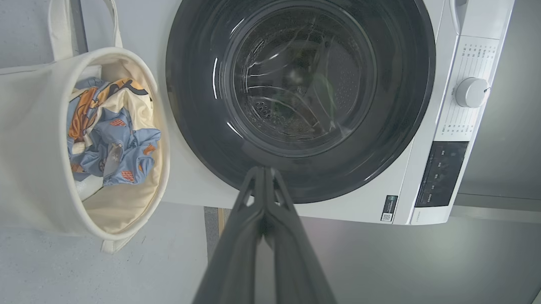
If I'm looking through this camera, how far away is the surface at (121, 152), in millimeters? 388 mm
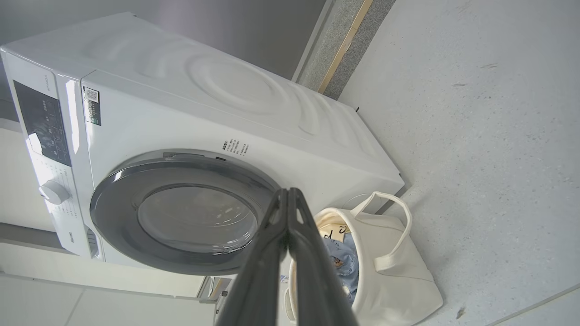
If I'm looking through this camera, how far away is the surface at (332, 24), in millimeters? 1055 mm
